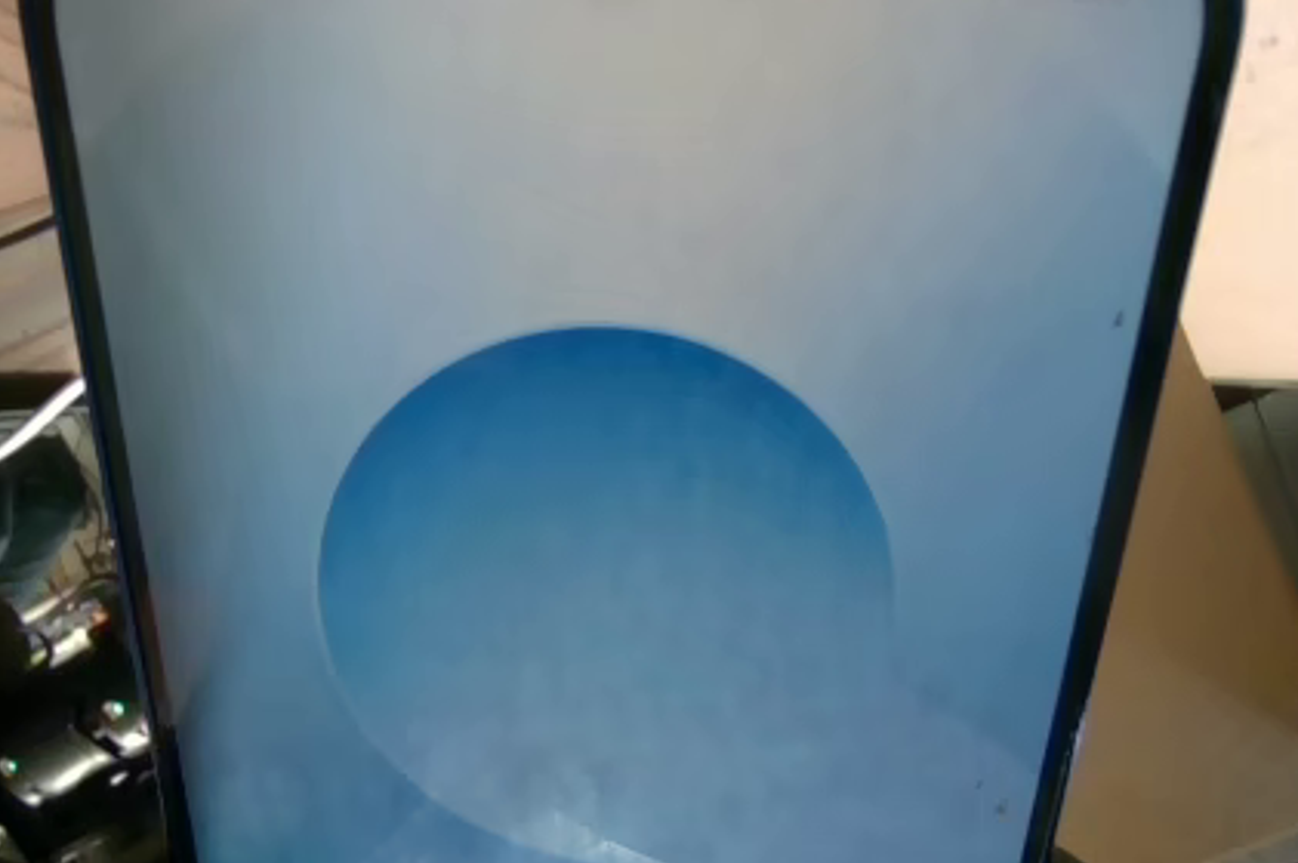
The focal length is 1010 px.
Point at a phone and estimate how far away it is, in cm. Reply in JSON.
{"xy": [627, 297], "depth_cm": 6.9}
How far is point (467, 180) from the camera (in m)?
0.067
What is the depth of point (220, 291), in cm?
7.0
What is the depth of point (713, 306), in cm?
6.9
